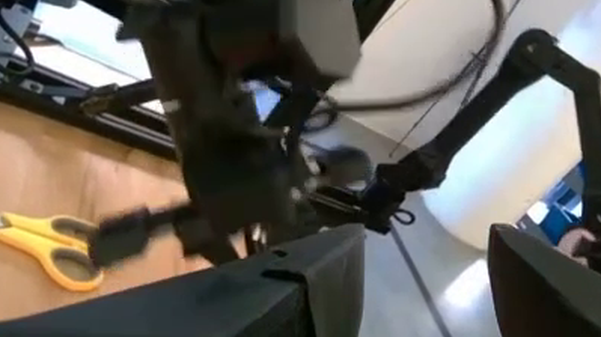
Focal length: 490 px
In three-dimensional space, how far apart are the surface at [579, 303] and the surface at [475, 283]?
~3.22 m
Depth of the surface at [579, 303] from the viewer?
~0.07 m
depth of the surface at [475, 283]
~3.01 m
